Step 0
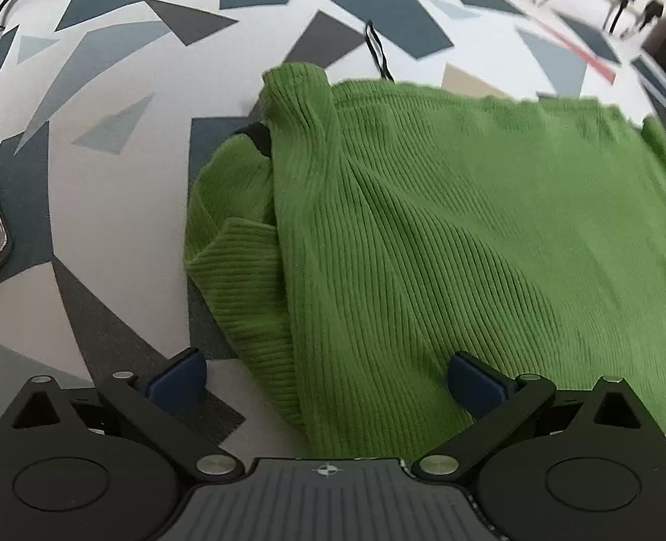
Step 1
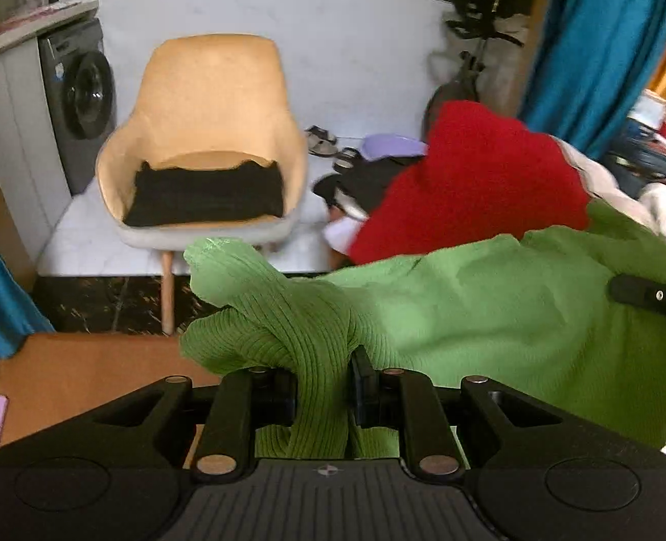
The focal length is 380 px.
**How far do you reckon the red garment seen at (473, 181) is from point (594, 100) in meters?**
0.482

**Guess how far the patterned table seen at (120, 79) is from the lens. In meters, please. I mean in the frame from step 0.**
0.223

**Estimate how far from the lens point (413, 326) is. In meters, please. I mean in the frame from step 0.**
0.147

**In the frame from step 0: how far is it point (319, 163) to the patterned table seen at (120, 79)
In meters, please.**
0.187

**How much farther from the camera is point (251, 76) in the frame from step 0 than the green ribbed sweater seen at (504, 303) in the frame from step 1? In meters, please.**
0.040

